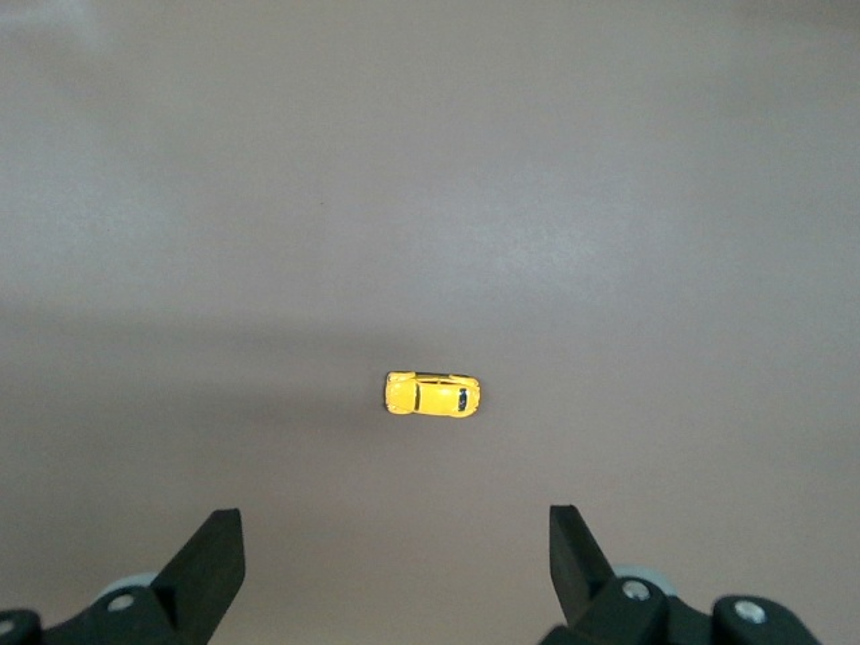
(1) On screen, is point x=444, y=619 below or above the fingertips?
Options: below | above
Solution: below
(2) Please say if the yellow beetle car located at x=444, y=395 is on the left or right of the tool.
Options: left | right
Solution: right
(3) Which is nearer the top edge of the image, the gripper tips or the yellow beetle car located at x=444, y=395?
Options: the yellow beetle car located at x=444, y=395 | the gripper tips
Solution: the yellow beetle car located at x=444, y=395
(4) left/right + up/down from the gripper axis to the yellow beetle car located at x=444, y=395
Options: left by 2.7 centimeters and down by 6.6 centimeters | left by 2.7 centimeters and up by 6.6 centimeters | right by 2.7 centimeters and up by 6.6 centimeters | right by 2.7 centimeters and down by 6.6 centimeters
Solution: right by 2.7 centimeters and down by 6.6 centimeters
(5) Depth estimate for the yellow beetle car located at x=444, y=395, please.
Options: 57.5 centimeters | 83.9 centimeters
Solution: 57.5 centimeters
